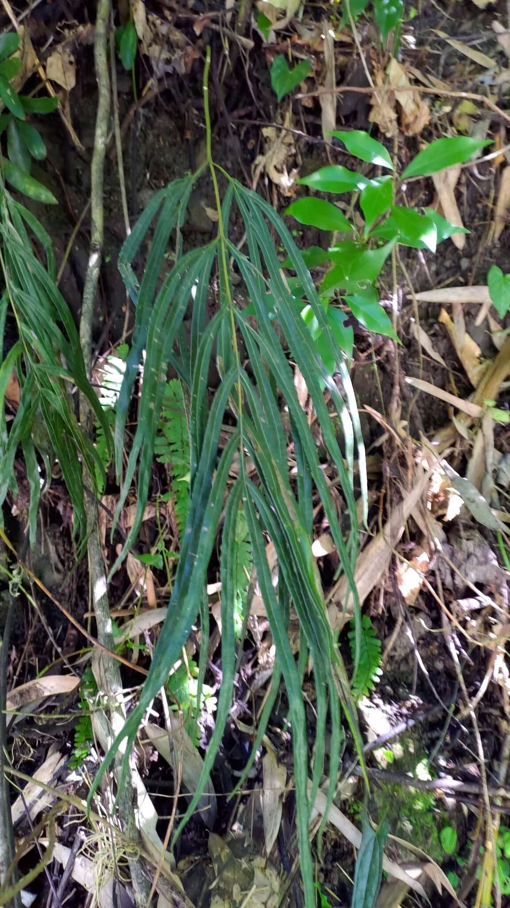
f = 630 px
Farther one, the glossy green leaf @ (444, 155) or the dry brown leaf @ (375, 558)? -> dry brown leaf
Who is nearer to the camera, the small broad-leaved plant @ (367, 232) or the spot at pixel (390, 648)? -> small broad-leaved plant @ (367, 232)
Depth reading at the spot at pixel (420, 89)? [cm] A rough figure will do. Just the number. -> 51
